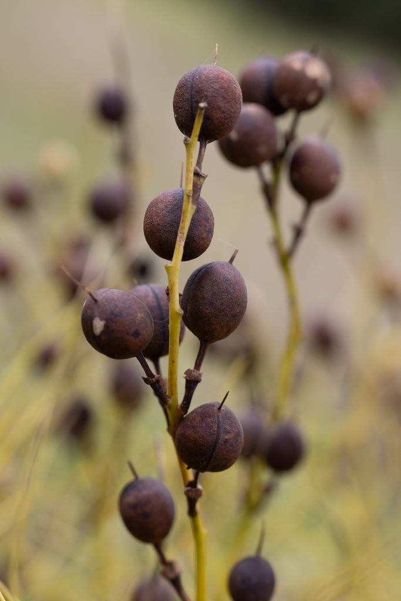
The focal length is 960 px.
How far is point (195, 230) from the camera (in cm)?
11.3
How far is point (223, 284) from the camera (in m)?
0.12
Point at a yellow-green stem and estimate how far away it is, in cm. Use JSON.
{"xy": [175, 277], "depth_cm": 10.9}
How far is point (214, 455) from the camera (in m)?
0.12
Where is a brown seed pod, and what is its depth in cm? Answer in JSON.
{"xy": [214, 301], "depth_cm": 11.5}
